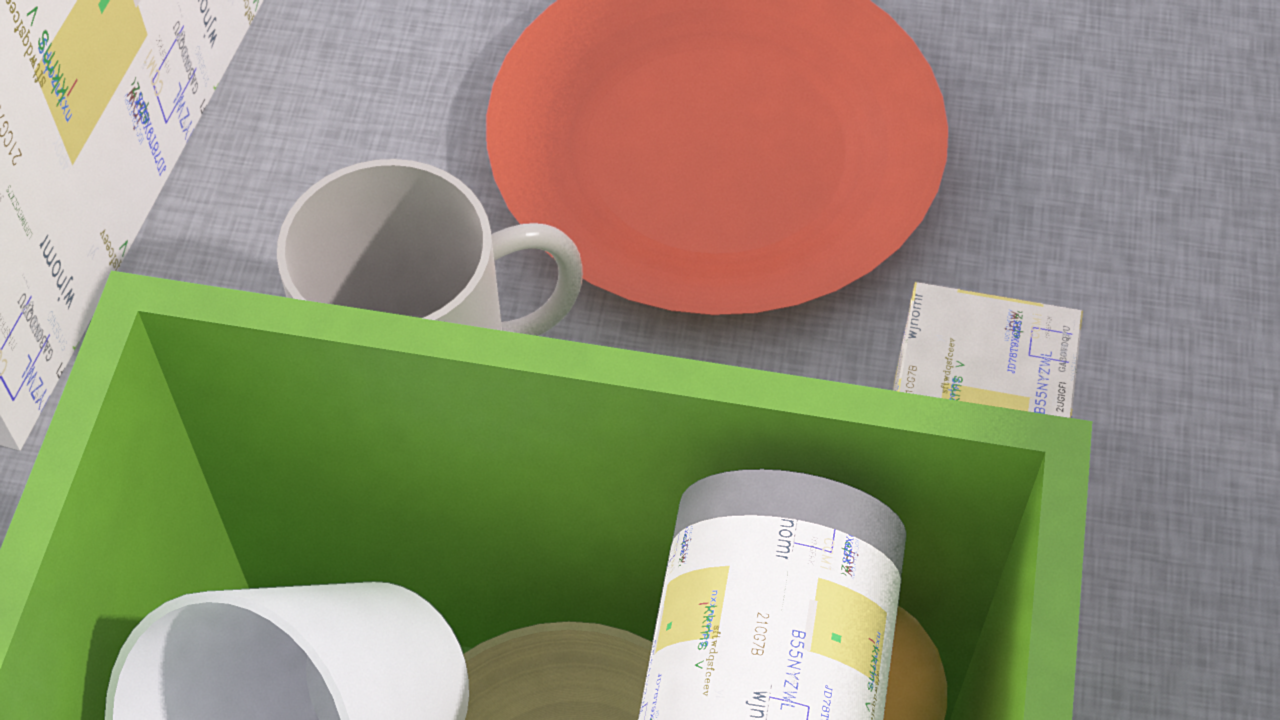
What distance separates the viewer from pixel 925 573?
2.101 feet

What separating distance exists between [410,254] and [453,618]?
15.9 centimetres

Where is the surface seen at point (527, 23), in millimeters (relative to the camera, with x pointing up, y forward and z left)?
(163, 941, 55)

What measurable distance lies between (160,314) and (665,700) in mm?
193

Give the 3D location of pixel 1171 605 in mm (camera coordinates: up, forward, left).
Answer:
(-98, 777, -213)

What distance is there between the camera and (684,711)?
1.766 ft

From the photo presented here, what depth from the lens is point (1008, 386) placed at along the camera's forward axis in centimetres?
74.7

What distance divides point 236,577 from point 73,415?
17.9 centimetres

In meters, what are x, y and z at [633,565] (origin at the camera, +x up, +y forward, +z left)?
(-0.072, 0.675, 0.002)

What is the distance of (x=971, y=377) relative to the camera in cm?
74.9

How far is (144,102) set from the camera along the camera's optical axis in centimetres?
84.8

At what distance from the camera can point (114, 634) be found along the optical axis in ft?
2.008

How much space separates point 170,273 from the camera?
2.833 ft

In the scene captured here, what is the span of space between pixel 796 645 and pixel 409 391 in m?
0.147

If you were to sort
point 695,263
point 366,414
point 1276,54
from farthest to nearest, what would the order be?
point 1276,54
point 695,263
point 366,414

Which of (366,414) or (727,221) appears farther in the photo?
(727,221)

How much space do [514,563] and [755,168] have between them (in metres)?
0.272

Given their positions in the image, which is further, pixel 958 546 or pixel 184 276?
pixel 184 276

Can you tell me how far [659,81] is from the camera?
3.007 feet

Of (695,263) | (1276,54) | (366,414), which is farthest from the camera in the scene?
(1276,54)

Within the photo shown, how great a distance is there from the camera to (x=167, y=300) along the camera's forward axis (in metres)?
0.591

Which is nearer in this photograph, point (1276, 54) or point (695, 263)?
point (695, 263)

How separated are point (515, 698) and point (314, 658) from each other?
0.464ft
